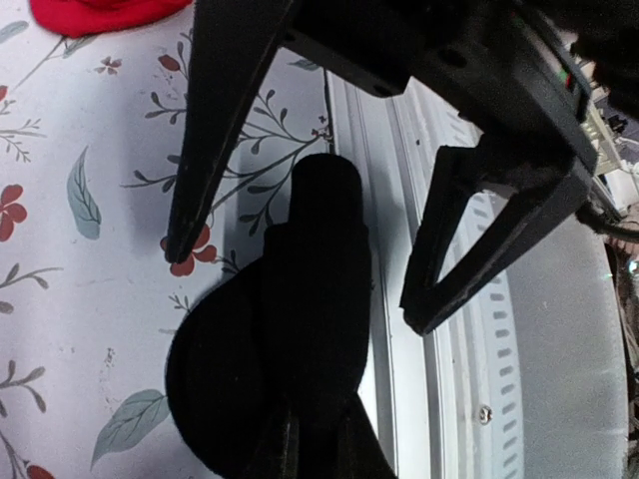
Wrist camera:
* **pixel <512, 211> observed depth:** 0.09 metres.
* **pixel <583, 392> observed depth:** 0.23 metres.
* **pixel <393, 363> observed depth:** 0.13 metres.
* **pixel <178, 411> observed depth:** 0.08 metres.
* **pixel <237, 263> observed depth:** 0.11 metres.
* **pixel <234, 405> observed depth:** 0.08 metres.
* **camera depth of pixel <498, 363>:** 0.16 metres.
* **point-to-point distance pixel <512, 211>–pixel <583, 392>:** 0.28 metres.
